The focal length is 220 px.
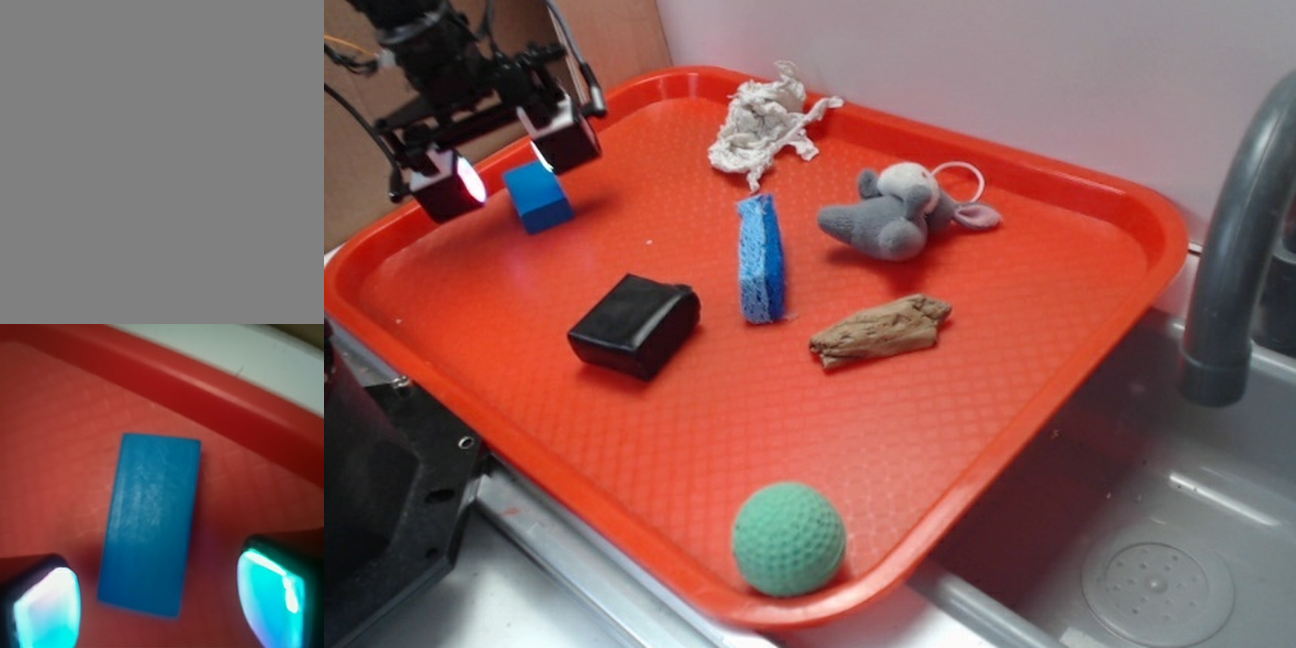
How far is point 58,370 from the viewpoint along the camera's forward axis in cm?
11.3

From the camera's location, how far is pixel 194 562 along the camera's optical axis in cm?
9.3

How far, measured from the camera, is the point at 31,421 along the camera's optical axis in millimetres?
110

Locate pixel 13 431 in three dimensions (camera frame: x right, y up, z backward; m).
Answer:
(-0.076, 0.028, -0.110)

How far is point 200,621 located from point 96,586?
0.047m

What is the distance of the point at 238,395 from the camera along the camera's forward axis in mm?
86

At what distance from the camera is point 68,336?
0.104 meters

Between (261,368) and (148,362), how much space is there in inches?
2.07

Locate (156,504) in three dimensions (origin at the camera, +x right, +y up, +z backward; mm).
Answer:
(-2, -7, -89)

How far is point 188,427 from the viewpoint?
101 millimetres

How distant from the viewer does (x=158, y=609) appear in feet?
0.276

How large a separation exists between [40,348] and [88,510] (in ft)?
0.305

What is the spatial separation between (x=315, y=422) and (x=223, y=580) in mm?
72

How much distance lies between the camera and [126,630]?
0.092 metres

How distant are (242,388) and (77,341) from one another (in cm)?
8.1

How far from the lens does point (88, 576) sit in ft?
0.318

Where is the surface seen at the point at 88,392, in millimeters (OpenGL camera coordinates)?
(-37, 47, -109)

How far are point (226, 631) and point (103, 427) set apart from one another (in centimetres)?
10.5

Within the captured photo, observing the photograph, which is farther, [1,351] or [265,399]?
[1,351]
